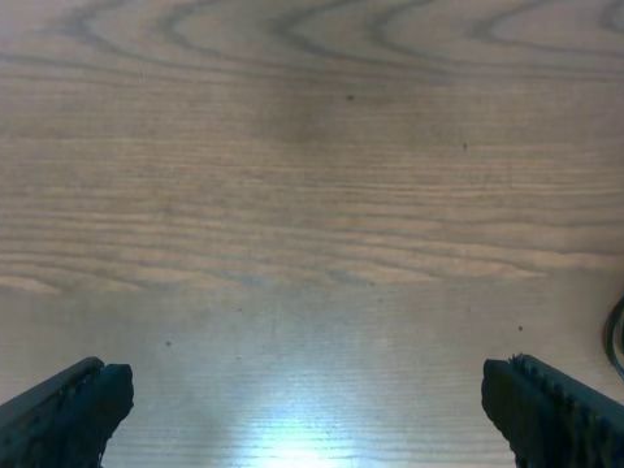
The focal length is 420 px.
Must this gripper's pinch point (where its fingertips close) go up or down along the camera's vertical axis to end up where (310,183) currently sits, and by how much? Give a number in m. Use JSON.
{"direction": "up", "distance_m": 0.081}

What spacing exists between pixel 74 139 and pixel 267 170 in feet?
0.59

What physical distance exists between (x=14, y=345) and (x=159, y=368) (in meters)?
0.13

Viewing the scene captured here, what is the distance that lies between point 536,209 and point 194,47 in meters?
0.36

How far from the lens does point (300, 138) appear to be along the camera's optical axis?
1.317ft

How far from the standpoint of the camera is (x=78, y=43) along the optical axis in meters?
0.40

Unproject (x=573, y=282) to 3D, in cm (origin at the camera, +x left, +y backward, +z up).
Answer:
(-25.0, -40.4, -4.7)

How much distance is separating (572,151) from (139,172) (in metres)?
0.42

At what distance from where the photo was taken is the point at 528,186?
41.0cm

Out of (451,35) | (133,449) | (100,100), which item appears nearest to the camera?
(133,449)

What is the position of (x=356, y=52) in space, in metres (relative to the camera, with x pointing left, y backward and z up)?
(-0.044, -0.413, 0.178)

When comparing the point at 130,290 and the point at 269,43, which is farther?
the point at 269,43

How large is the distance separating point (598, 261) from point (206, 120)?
15.75 inches

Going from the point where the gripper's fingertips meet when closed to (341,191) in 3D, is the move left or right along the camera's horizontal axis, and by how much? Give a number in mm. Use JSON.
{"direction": "right", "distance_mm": 29}

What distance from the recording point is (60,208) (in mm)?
382

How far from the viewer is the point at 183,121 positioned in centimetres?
39.6

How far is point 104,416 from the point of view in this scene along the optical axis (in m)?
0.09

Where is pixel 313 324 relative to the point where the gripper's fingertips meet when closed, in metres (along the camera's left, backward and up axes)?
(-0.004, -0.290, -0.049)

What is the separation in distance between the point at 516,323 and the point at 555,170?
0.15 m

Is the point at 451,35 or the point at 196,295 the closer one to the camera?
the point at 196,295

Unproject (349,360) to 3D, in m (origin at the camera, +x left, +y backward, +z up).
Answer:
(-0.033, -0.384, -0.115)

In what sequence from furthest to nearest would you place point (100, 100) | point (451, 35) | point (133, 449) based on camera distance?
point (451, 35) → point (100, 100) → point (133, 449)

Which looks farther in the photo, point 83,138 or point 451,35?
point 451,35

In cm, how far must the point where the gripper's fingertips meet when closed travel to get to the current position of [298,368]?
29.9

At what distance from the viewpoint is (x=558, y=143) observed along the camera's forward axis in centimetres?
41.6

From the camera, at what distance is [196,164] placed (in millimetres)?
393

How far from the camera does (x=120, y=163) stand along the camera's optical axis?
389 mm
